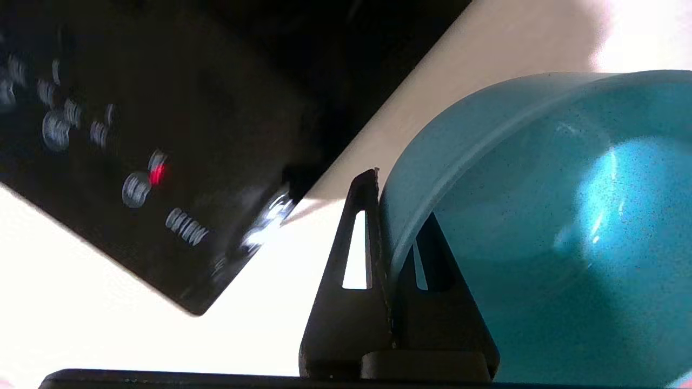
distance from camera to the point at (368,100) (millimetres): 182
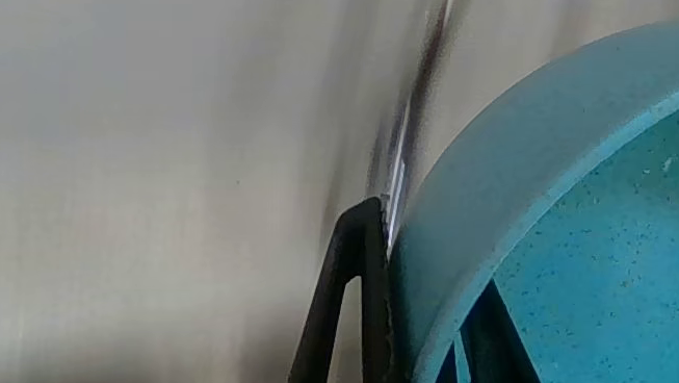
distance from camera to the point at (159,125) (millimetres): 452
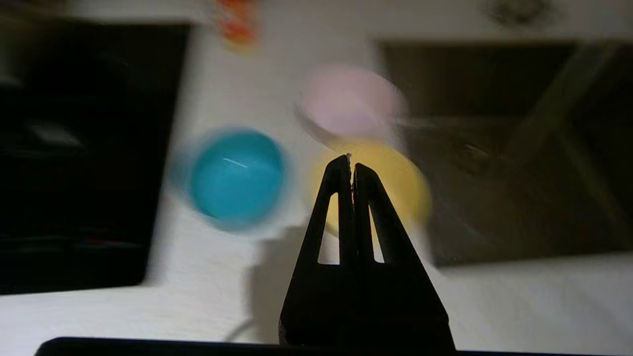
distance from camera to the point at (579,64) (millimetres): 559
